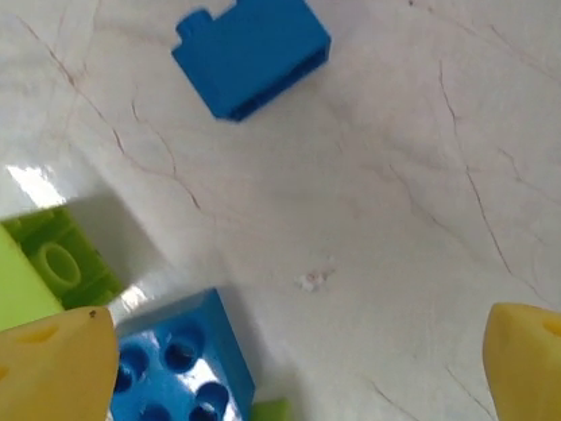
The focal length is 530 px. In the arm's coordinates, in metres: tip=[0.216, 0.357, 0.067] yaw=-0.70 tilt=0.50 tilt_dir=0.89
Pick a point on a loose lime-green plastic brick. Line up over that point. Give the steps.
Loose lime-green plastic brick: at (27, 267)
Where the gripper would land: (300, 268)
Offset right in the picture ~ -0.063 m
Offset up in the picture ~ 0.006 m
Picture right, in the arm's axes = (cos(yaw), sin(yaw)) = (cos(-0.70), sin(-0.70)) = (0.765, -0.644)
Picture up, in the arm's axes = (-sin(yaw), cos(yaw)) = (0.644, 0.765)
Move = offset right * picture right + offset up * picture up = -0.063 * (0.765, -0.644) + 0.006 * (0.644, 0.765) = (-0.044, 0.045) m
Target = tip + move = (0.216, 0.357) + (-0.044, 0.045) = (0.172, 0.402) m
Length of the move = sqrt((-0.044)**2 + 0.045**2) = 0.063 m
Lined up before moving (within 0.02 m)? 0.063 >= 0.02, so no
